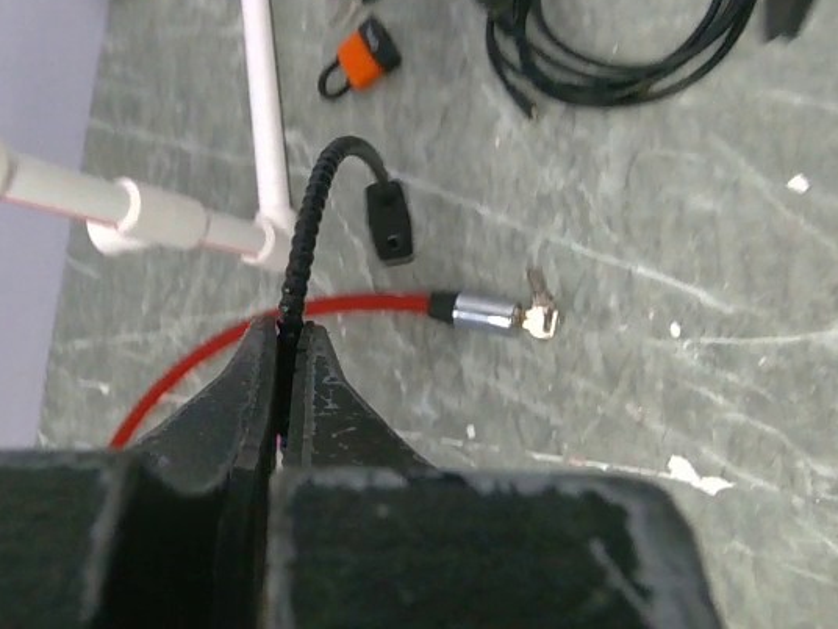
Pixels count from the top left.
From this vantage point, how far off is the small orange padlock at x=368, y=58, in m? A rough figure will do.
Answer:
That's 0.53 m.
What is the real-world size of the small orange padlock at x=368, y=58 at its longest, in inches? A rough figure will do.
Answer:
I'd guess 3 in.
